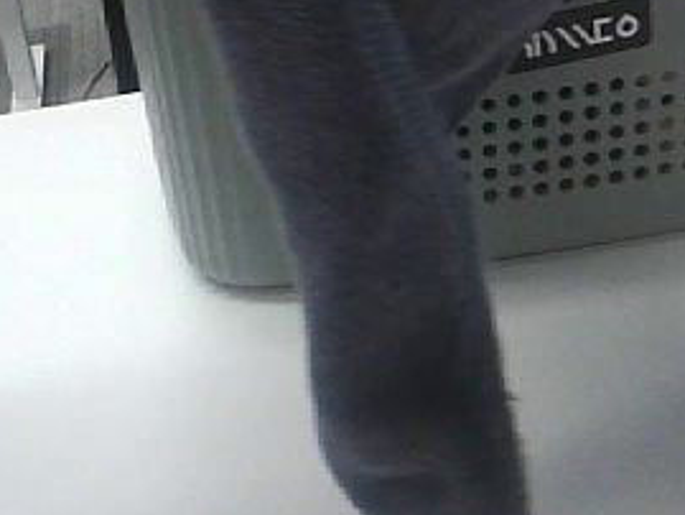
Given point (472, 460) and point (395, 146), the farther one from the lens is point (472, 460).
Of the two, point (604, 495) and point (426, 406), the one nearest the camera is point (426, 406).
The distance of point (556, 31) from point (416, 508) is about 26.9 centimeters.
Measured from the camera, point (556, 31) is 46.0 centimeters away.
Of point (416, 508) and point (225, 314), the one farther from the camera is point (225, 314).
